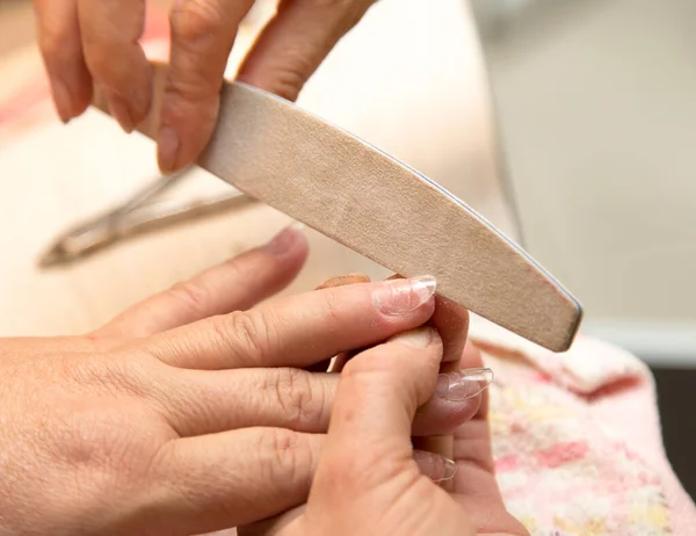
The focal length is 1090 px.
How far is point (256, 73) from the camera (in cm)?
35.7
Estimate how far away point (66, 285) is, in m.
0.444
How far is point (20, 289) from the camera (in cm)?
44.1
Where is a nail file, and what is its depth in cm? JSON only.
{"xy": [379, 210], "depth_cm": 29.8}
